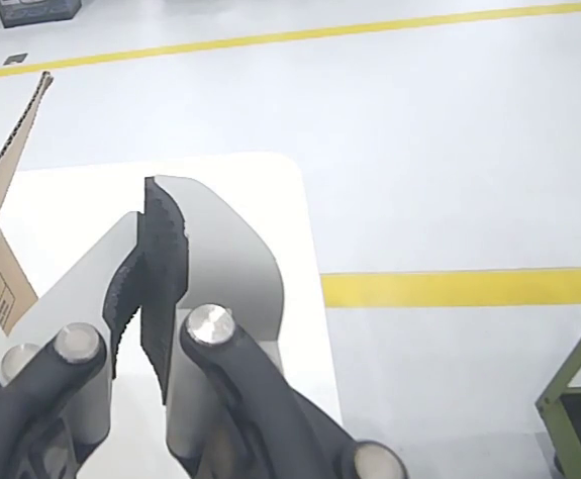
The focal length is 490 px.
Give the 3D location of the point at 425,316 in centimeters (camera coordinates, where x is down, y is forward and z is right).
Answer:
(17.6, 122.2, 29.2)

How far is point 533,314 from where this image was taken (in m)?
1.241

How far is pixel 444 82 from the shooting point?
1976mm

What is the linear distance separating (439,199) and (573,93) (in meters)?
0.779

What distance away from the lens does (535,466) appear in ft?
3.275

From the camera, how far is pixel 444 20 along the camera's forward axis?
2341 millimetres

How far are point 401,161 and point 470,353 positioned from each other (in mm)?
680

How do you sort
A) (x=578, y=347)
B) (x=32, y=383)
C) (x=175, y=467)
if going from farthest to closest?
1. (x=578, y=347)
2. (x=175, y=467)
3. (x=32, y=383)

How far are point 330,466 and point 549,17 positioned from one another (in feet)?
8.823

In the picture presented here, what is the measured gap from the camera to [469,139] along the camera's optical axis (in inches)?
67.61

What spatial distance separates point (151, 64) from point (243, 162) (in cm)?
181.2

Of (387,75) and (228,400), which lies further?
(387,75)

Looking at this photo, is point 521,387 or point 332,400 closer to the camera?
point 332,400

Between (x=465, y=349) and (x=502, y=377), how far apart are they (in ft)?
0.280

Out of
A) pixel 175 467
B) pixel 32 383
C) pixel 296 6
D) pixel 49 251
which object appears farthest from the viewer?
pixel 296 6

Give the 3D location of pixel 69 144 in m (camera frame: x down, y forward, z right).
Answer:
(-0.358, 1.688, -0.832)

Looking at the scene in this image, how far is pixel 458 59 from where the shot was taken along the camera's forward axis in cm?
209.8

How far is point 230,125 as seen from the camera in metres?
1.771

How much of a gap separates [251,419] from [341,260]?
1.261 m

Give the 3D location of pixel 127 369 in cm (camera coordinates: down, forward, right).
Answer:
(10.8, 38.1, -13.2)

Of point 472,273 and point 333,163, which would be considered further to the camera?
point 333,163

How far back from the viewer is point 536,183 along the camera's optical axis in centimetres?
156.6

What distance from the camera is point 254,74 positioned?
6.712ft
